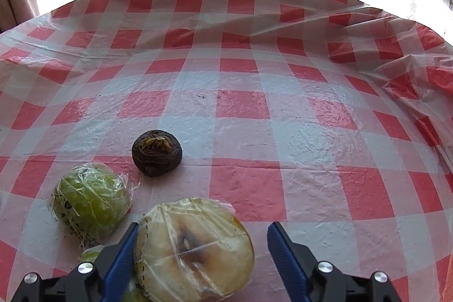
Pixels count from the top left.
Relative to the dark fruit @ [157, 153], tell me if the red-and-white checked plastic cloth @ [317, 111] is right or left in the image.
right
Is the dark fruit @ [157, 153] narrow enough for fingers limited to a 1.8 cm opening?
No
